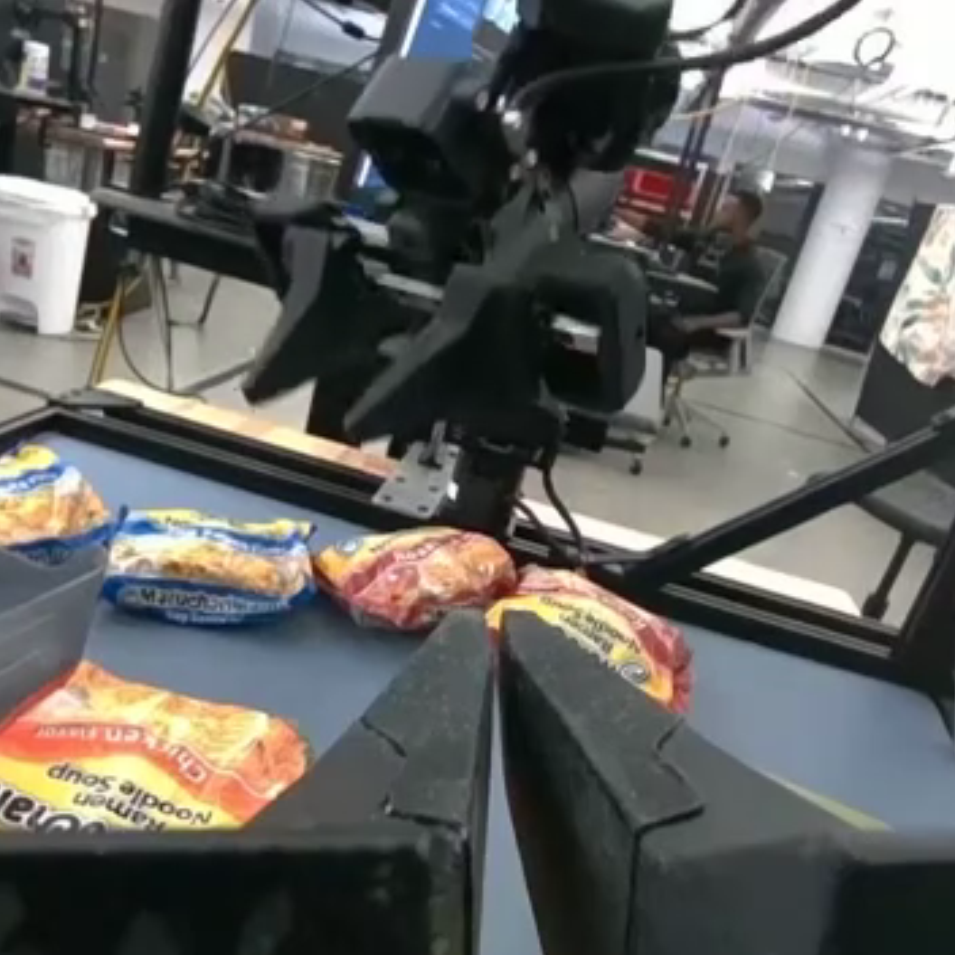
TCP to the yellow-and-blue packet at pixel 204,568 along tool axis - 374mm.
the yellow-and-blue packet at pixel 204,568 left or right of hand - Left.
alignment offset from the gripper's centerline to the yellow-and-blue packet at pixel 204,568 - Left 135mm, then down 162mm.
